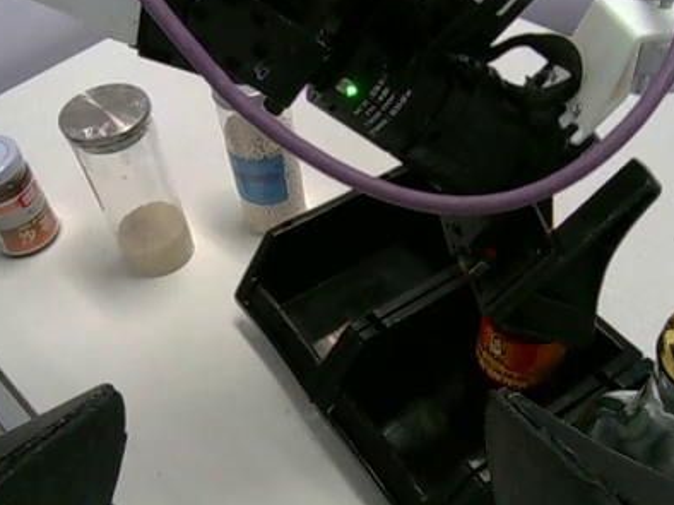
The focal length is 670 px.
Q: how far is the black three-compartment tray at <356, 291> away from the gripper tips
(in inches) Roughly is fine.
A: 17
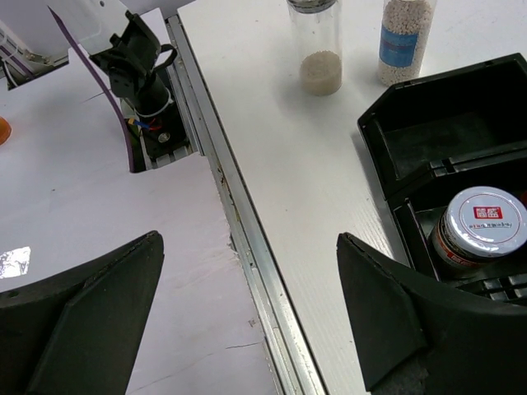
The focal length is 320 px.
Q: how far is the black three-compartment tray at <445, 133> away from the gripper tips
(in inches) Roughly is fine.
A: 15
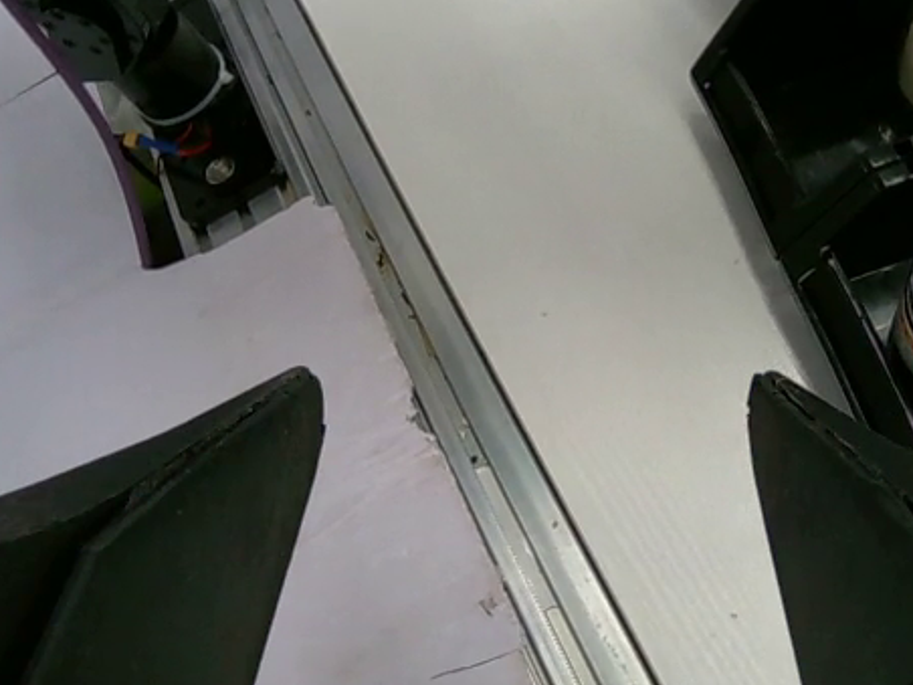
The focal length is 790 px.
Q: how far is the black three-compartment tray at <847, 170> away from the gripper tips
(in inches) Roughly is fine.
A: 9
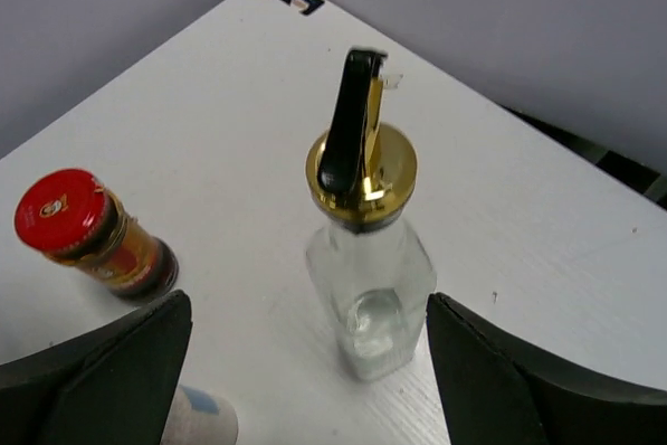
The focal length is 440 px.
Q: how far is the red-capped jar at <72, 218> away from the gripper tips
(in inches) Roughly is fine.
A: 9
